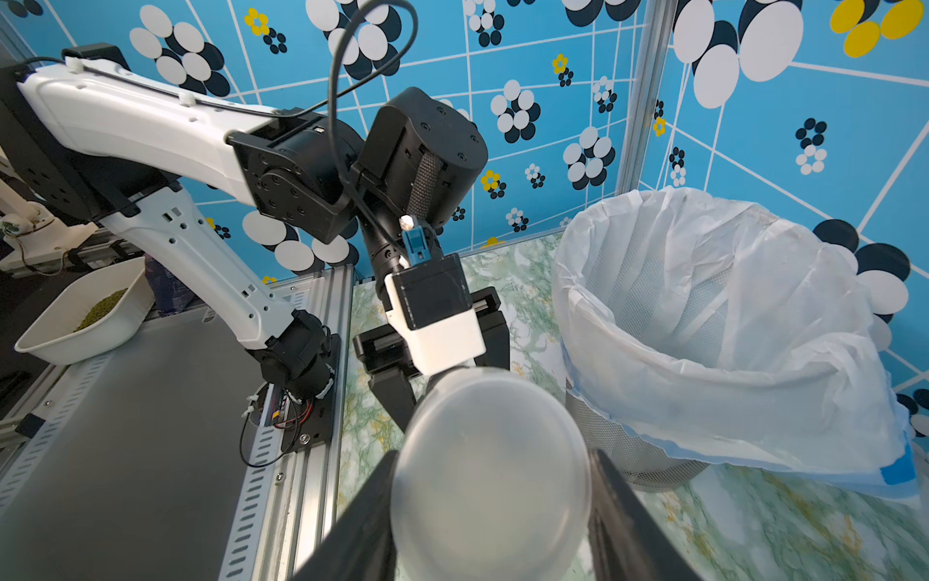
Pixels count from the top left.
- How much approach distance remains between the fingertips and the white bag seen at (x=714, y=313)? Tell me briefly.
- Something like 269 mm.
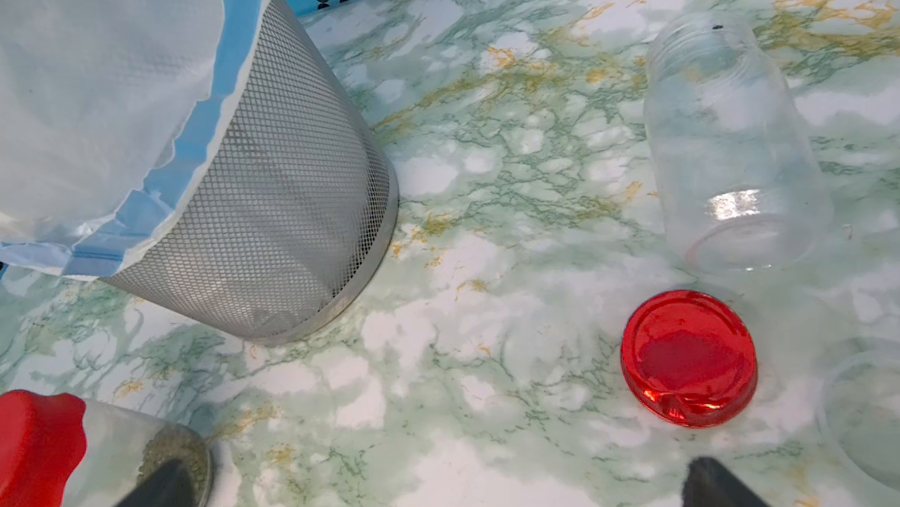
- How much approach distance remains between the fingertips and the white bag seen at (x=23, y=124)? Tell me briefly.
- Something like 116 mm.
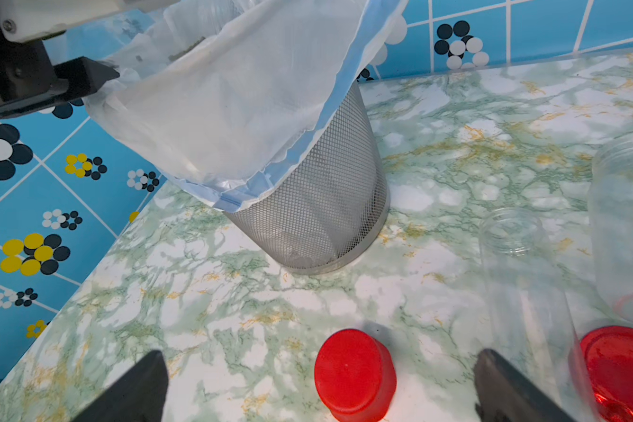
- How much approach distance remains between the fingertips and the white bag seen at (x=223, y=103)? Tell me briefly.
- Something like 141 mm.
